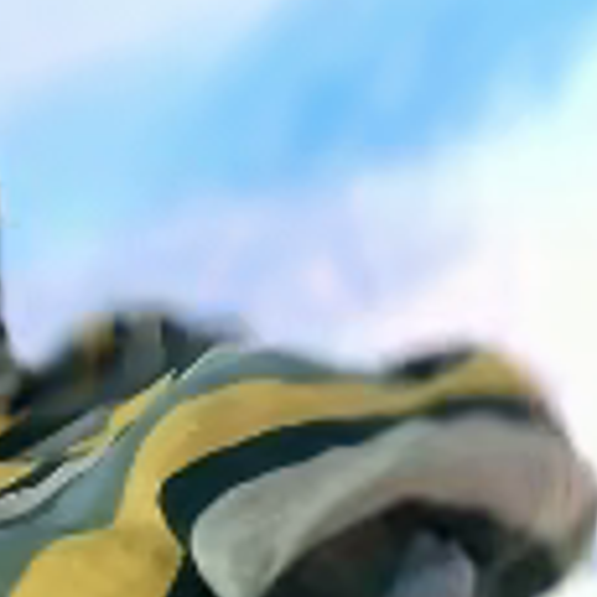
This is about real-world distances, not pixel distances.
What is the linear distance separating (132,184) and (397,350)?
0.22 meters

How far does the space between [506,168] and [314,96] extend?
125 mm

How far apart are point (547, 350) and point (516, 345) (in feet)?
0.05

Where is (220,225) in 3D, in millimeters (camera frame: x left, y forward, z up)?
(41, 641, 38)

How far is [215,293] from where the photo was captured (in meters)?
0.63

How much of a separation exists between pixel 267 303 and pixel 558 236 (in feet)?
0.50

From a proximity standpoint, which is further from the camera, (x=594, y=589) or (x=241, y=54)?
(x=241, y=54)

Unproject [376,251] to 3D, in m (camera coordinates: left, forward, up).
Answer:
(-0.036, 0.575, 0.021)

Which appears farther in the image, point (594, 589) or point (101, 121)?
point (101, 121)

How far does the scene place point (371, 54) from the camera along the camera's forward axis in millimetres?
609

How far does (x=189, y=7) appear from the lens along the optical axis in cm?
70.3

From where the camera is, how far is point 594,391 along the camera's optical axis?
487mm

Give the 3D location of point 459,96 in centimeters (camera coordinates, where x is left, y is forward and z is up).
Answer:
(-7.4, 57.8, 9.2)

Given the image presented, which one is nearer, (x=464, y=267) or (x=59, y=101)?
(x=464, y=267)

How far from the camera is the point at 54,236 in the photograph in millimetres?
716

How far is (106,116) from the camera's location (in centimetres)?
72.0

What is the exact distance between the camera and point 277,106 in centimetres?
63.9

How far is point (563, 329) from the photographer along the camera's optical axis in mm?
504

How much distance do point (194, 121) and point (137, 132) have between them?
4.4 cm

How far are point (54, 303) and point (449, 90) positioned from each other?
0.26 metres

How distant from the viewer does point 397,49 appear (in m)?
0.60
